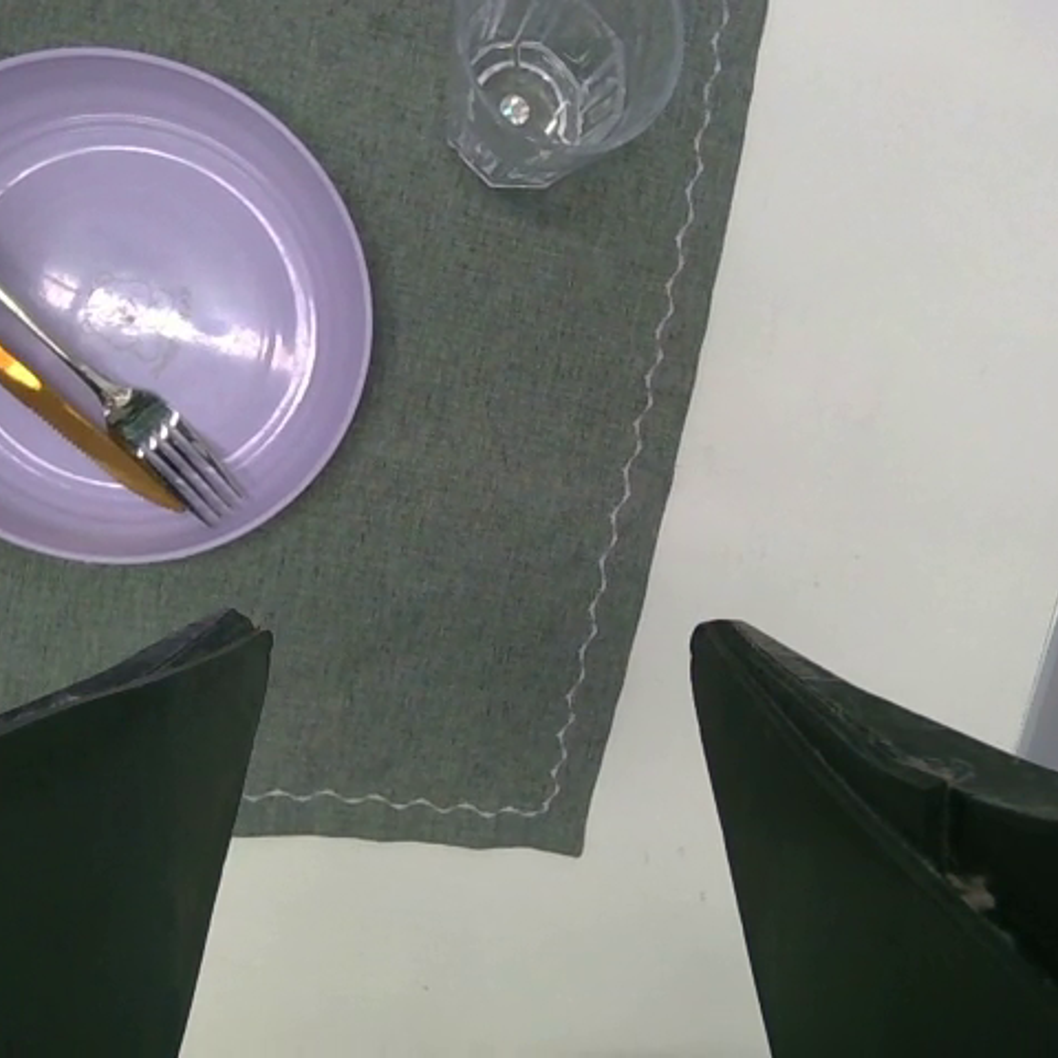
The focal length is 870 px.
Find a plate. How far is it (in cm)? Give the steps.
Location: (175, 236)
Opposite edges: (2, 536), (213, 77)
Size in pixels = sqrt((213 - 2)^2 + (536 - 77)^2) = 505 px
Physical size: about 19.8 cm
Distance = focal length * physical size / size in pixels = 870 * 19.8 / 505 = 34.1 cm
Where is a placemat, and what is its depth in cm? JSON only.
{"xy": [448, 589], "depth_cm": 40.1}
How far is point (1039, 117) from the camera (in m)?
0.440
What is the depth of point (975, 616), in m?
0.463
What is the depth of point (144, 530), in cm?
35.4
